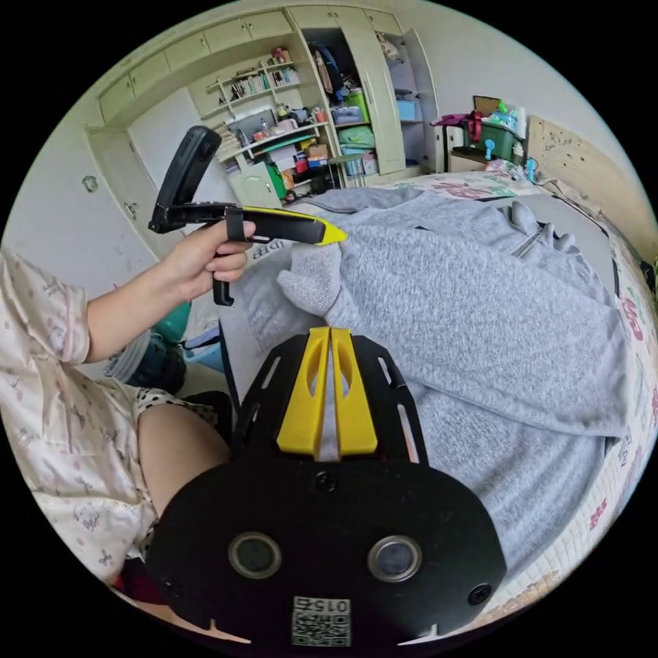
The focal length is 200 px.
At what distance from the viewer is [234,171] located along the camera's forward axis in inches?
73.28

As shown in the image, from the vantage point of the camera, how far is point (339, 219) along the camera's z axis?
56.4 cm

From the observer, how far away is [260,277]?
435 millimetres

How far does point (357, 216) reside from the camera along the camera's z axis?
0.529 metres
